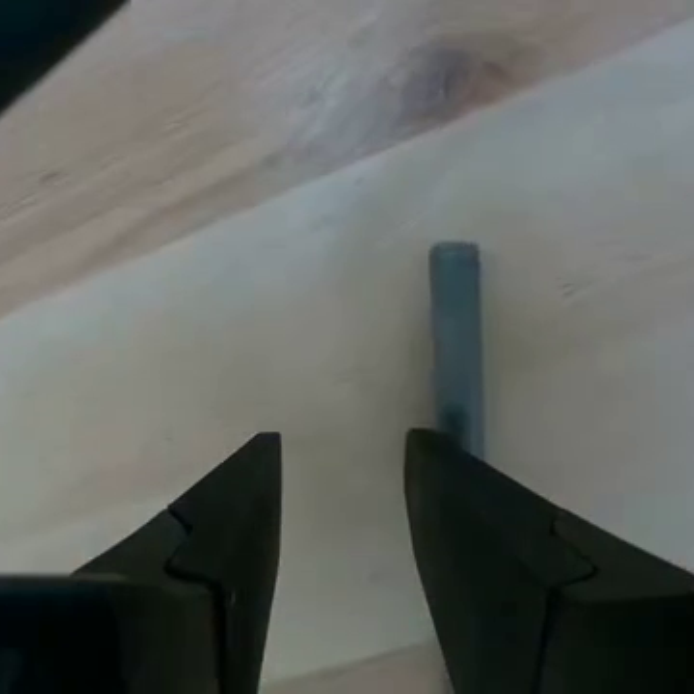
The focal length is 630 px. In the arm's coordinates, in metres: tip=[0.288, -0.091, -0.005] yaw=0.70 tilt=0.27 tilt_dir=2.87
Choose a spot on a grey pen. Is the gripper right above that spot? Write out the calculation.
Grey pen: at (457, 347)
Where the gripper would land: (350, 451)
Gap right in the picture ≈ 0.019 m
Gap up in the picture ≈ 0.019 m
Picture right, in the arm's axes = (cos(yaw), sin(yaw)) = (cos(0.70), sin(0.70)) = (0.765, 0.644)
Picture up, in the arm's axes = (-sin(yaw), cos(yaw)) = (-0.644, 0.765)
Move = gap right × picture right + gap up × picture up = 0.019 × (0.765, 0.644) + 0.019 × (-0.644, 0.765) = (0.002, 0.027) m
Target = tip + move = (0.288, -0.091) + (0.002, 0.027) = (0.290, -0.064) m
Length of the move = √(0.002² + 0.027²) = 0.027 m
Lined up (within 0.02 m)? 0.027 ≥ 0.02, so no
